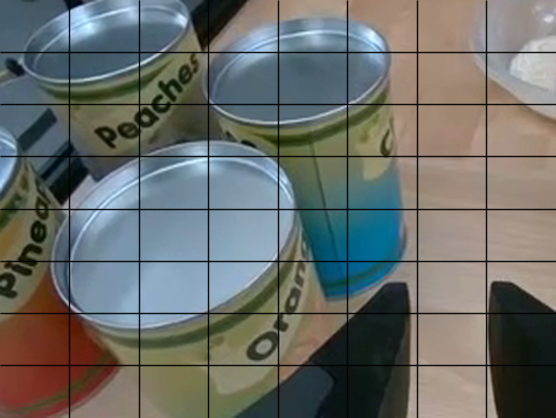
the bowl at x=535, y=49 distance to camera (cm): 41.1
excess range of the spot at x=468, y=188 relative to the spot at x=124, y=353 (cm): 12.7
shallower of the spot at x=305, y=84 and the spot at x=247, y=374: spot at x=247, y=374
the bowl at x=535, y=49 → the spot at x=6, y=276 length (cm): 36.3
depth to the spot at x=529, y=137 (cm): 36.9
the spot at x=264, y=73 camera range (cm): 22.8
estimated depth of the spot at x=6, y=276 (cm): 21.4
